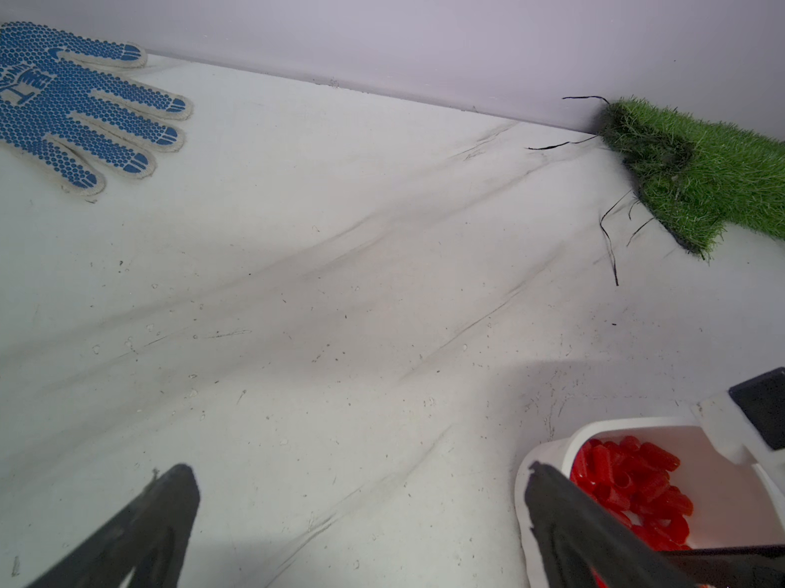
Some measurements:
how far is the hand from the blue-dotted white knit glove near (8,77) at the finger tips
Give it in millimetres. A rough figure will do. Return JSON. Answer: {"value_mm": 421}
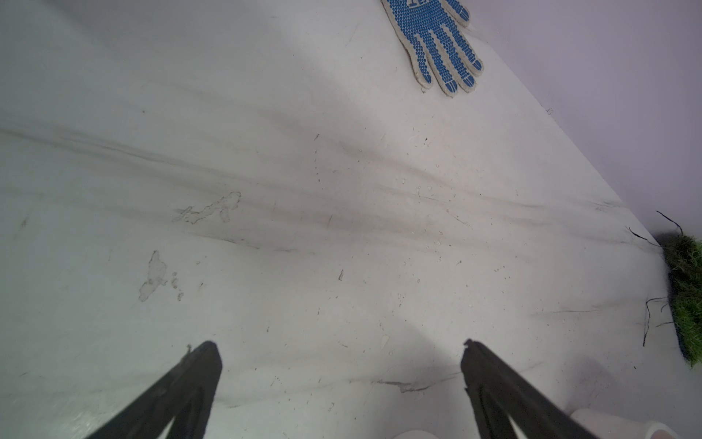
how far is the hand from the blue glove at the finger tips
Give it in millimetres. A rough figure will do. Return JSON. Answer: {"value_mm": 358}
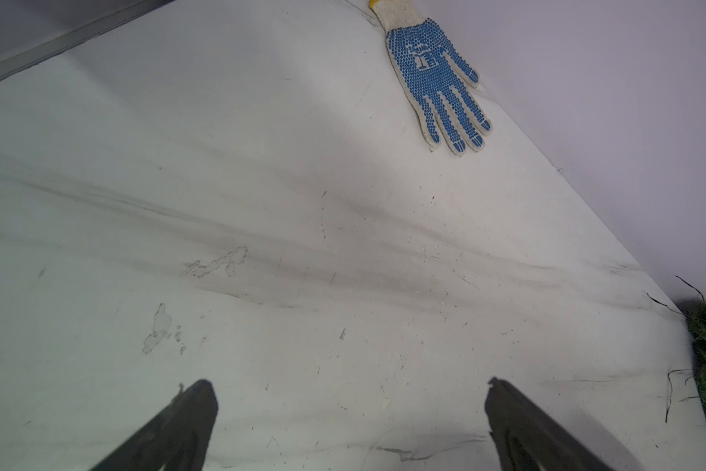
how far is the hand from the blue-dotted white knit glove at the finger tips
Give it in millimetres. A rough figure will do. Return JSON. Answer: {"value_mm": 390}
